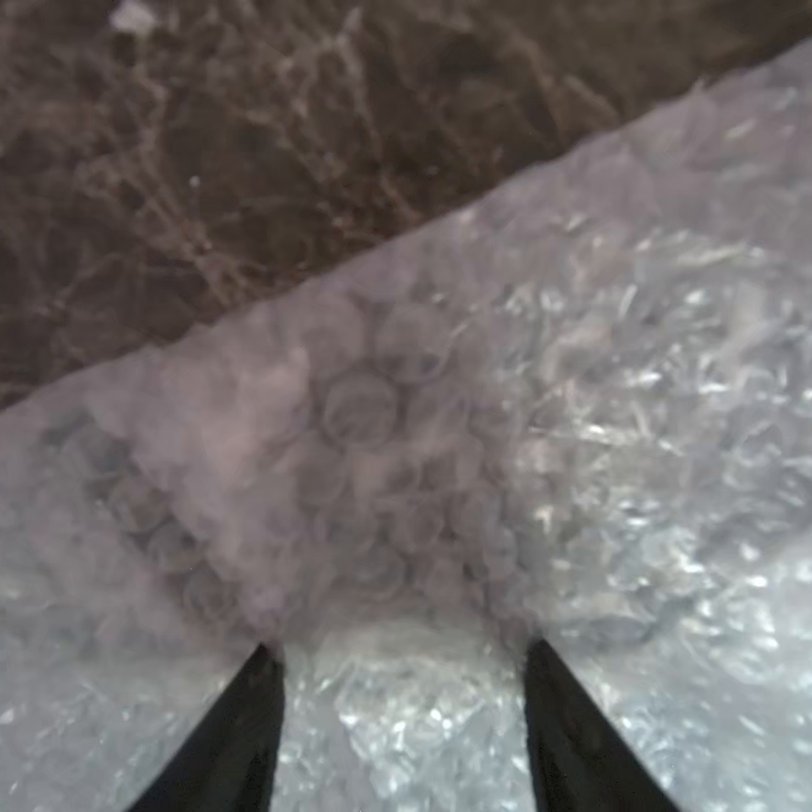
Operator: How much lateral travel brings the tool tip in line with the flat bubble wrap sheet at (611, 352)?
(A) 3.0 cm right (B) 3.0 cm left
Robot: (A)
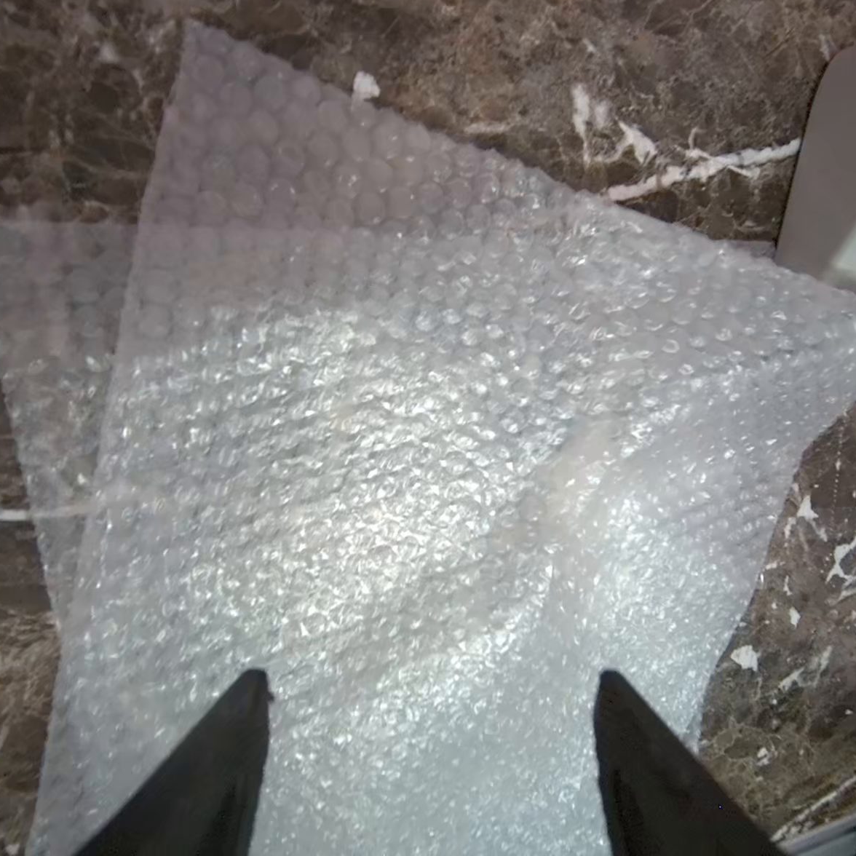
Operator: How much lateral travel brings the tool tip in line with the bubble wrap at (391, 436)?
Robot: 1.5 cm left
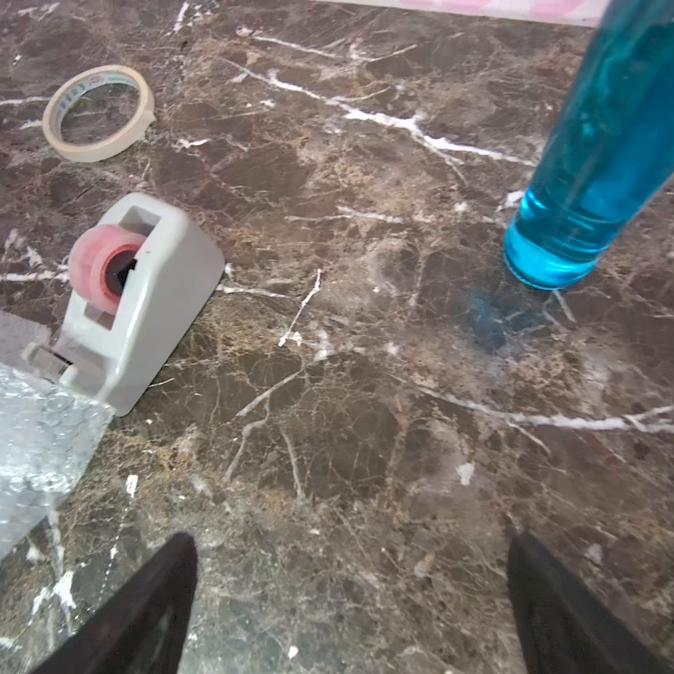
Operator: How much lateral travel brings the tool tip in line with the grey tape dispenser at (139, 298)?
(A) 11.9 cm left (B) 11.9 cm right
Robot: (A)
